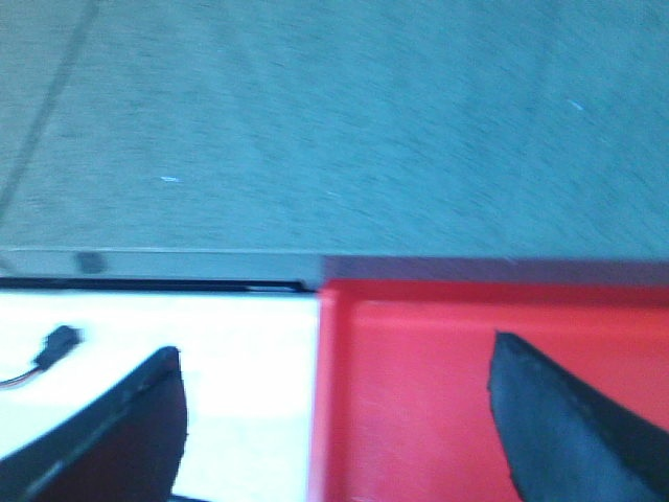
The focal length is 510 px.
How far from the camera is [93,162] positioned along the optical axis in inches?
16.59

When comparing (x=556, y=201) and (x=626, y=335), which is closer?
(x=556, y=201)

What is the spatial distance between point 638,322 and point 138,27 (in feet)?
1.667

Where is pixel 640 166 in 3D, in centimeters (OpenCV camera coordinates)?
(20.7, -4.8, 34.8)

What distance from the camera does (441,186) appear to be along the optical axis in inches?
14.23

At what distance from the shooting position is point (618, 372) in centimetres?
37.2

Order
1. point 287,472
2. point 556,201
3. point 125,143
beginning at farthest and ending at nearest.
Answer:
1. point 125,143
2. point 287,472
3. point 556,201

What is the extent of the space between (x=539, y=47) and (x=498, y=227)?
172 mm

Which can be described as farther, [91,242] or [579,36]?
[579,36]

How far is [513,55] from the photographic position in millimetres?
413

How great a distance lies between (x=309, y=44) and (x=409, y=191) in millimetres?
181

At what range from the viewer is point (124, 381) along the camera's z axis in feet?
0.304

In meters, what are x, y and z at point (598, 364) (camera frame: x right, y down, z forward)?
(0.194, 0.091, 0.377)

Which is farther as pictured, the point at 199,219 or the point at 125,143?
the point at 125,143

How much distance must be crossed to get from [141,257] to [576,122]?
1.084 ft

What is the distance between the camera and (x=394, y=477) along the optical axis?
1.178ft

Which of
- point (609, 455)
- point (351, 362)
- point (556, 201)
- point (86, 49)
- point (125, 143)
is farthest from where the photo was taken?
point (86, 49)

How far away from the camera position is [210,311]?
44.4 centimetres

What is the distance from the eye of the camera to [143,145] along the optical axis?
42.3cm

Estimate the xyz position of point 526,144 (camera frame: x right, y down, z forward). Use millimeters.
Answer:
(139, -67, 369)

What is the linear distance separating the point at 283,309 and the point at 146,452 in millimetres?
343

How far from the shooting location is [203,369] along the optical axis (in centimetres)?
41.9

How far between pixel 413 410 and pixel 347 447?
2.15 inches
